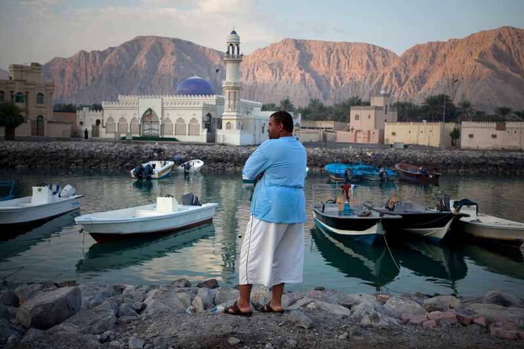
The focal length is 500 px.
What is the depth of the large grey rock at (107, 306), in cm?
730.1
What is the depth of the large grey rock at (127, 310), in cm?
730.9
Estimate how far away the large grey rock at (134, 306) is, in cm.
810.9
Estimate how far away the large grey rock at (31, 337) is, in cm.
553.5
